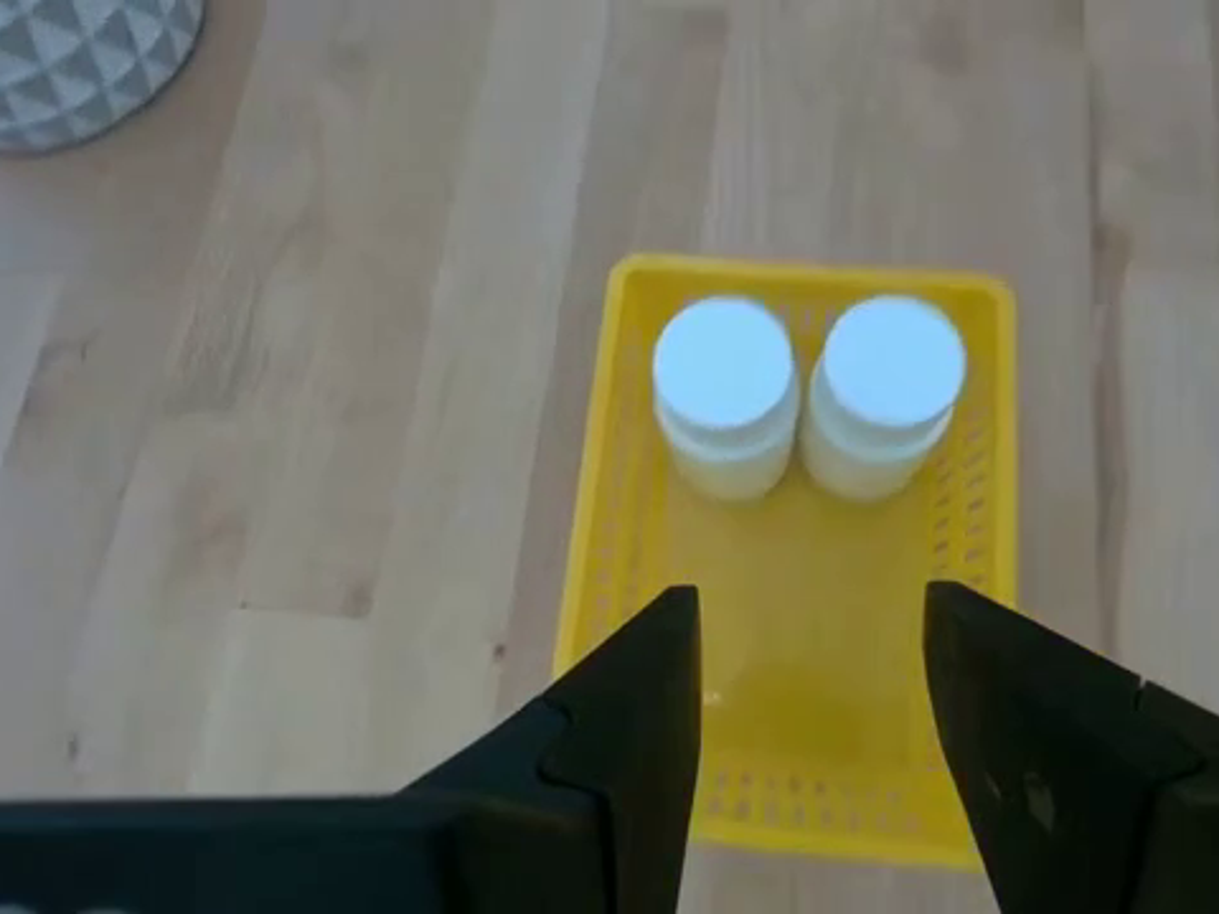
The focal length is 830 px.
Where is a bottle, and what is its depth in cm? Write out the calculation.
Location: (890, 369)
Opposite edges: (815, 376), (947, 420)
Size in the image = √((947 - 815)² + (420 - 376)²) = 139 px
Real size ≈ 3.5 cm
Distance = focal length · real size / size in the image = 830 · 3.5 / 139 = 20.9 cm
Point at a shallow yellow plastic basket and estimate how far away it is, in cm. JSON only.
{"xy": [811, 567], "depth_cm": 26.6}
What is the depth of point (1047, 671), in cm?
7.7
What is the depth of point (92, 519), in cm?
27.7
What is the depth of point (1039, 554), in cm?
26.4
